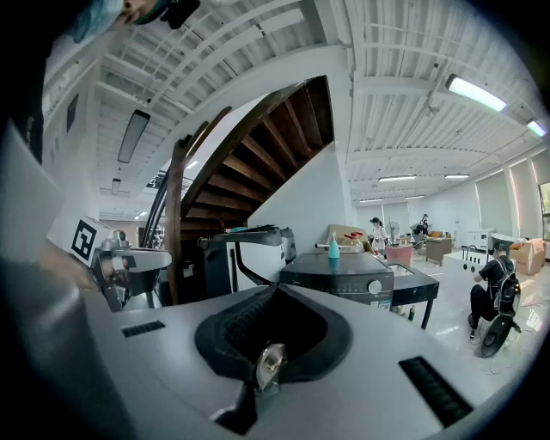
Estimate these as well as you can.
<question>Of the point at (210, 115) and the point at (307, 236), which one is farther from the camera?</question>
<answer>point at (307, 236)</answer>
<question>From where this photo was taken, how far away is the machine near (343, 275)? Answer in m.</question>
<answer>0.55</answer>
